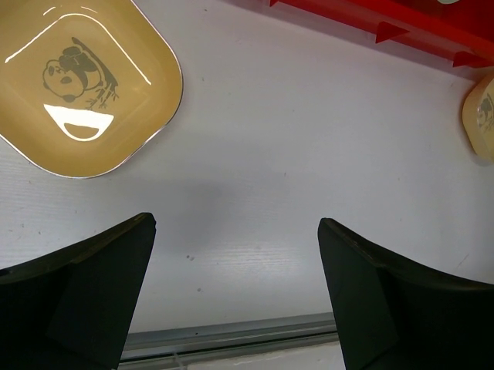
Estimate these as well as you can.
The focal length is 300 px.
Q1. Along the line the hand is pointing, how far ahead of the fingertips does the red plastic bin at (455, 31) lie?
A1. roughly 9.8 in

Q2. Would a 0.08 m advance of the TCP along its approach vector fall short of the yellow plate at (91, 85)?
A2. yes

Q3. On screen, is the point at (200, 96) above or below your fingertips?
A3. above

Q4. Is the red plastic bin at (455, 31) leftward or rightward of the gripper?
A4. right

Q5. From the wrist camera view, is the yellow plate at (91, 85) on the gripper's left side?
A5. yes

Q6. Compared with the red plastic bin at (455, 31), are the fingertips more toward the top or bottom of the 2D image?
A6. bottom

